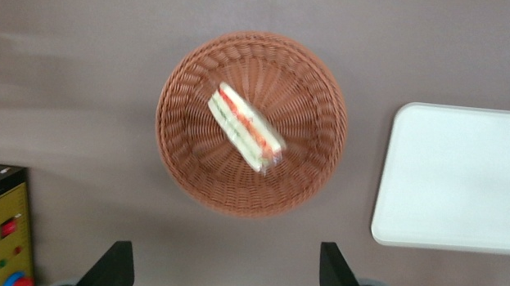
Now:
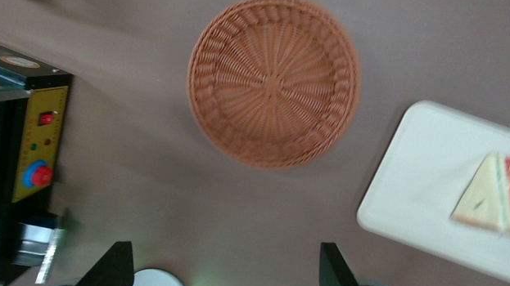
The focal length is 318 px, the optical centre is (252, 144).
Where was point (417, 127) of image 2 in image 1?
[411, 130]
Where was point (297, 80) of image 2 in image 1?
[276, 114]
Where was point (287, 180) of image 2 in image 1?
[291, 216]
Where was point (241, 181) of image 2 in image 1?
[243, 231]
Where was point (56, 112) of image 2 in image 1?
[18, 215]
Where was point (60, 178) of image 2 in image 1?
[45, 279]
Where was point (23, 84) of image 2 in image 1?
out of view
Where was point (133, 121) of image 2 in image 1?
[110, 199]
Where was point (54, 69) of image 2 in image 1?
[3, 169]
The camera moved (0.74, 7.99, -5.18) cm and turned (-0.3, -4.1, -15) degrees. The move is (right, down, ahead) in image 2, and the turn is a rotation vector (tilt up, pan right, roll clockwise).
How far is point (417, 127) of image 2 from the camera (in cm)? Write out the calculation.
Same point in image 1: (411, 130)
Lens distortion: small
Without the rotation = (411, 130) rotated by (0.3, 4.1, 15) degrees = (439, 174)
Parallax in y = 174 − 127 = 47 px
Pixels from centre = 174 − 144 = 30 px
Depth = (focal length × move down − pixels from centre × move ahead) / parallax = (318 × 7.99 − 30 × (-5.18)) / 47 = (2540.82 − (-155.4)) / 47 = 2696.22 / 47 = 57.4 cm
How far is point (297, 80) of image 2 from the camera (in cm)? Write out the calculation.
Same point in image 1: (276, 114)
Lens distortion: small
Without the rotation = (276, 114) rotated by (0.3, 4.1, 15) degrees = (306, 122)
Parallax in y = 122 − 80 = 42 px
Pixels from centre = 122 − 144 = -22 px
Depth = (focal length × move down − pixels from centre × move ahead) / parallax = (318 × 7.99 − (-22) × (-5.18)) / 42 = (2540.82 − 113.96) / 42 = 2426.86 / 42 = 57.8 cm
